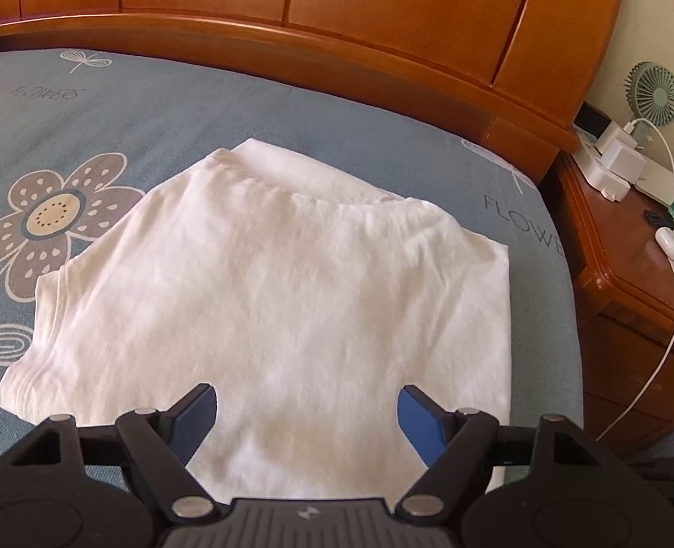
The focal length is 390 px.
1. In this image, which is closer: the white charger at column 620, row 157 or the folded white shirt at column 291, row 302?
folded white shirt
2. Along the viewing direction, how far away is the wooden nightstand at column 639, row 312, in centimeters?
32.6
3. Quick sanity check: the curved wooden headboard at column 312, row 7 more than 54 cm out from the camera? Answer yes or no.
no
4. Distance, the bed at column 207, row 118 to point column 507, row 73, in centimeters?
34.2
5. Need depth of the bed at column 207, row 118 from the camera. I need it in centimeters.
36.0
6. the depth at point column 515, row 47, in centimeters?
36.3
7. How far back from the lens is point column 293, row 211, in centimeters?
26.2
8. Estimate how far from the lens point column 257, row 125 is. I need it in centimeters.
36.8
